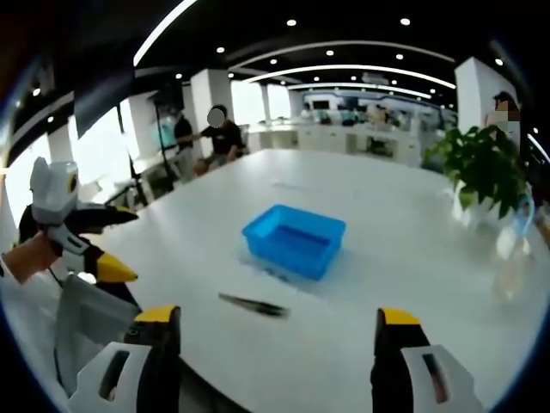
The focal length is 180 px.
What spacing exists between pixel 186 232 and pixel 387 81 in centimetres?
549.2

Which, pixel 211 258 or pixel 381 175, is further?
pixel 381 175

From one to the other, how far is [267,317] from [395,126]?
5.264m

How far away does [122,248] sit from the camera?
413mm

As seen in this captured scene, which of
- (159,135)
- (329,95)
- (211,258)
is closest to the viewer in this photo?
(211,258)

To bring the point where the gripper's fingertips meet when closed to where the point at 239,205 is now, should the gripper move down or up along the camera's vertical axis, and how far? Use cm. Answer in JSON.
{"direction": "up", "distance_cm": 10.1}

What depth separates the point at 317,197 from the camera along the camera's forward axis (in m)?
0.561

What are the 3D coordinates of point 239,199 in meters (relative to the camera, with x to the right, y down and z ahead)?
(-0.129, -0.063, 0.600)

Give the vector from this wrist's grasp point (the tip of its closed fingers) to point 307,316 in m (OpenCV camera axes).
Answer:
(0.041, 0.087, 0.119)

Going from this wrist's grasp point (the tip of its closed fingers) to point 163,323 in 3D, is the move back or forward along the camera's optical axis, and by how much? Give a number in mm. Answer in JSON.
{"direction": "back", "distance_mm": 55}

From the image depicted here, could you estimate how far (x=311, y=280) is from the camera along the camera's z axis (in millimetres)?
304

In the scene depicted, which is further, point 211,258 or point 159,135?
point 159,135

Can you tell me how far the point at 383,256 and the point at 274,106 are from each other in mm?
5511

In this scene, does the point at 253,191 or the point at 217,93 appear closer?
the point at 253,191

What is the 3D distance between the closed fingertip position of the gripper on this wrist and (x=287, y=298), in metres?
0.167

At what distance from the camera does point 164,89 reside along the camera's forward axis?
3.867 feet

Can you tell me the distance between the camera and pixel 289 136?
9.073 feet

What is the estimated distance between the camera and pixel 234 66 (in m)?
2.719

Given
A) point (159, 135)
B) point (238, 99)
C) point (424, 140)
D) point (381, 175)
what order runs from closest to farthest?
point (381, 175), point (159, 135), point (424, 140), point (238, 99)

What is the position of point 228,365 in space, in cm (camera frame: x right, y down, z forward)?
(-6.8, 20.2, 18.1)

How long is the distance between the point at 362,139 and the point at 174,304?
14.616ft

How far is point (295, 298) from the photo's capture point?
10.86 inches

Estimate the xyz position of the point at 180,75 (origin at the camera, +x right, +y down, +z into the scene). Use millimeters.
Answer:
(-2007, -2957, 2484)

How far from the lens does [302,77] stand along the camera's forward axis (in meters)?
4.165

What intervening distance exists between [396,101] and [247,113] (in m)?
4.182

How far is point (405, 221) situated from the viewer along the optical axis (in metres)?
0.413

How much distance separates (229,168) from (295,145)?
7.040 feet
